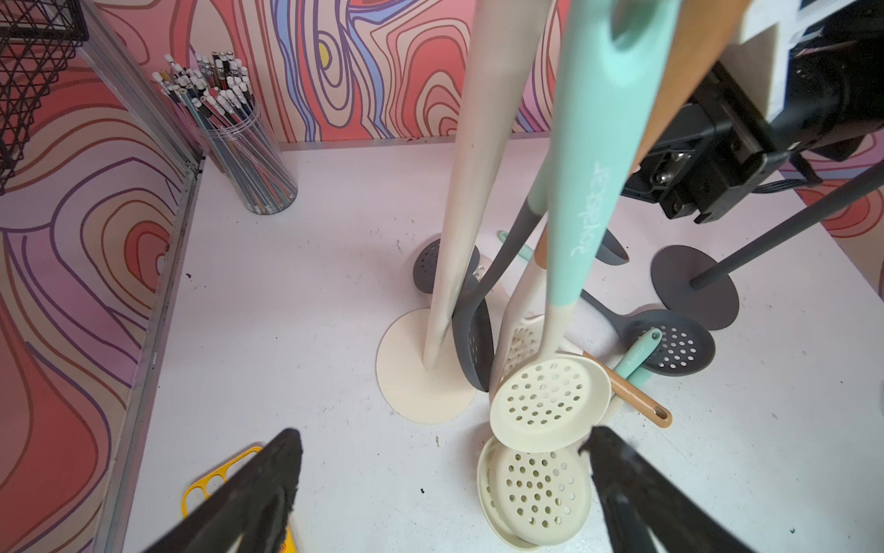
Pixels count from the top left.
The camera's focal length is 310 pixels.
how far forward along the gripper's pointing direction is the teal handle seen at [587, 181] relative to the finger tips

about 1.3 cm

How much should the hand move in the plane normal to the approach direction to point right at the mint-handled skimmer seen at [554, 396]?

9.0 cm right and 11.1 cm down

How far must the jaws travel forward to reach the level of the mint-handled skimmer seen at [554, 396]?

about 12.0 cm

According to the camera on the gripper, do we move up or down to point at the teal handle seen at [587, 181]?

up

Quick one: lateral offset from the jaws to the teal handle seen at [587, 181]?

3.4 cm right

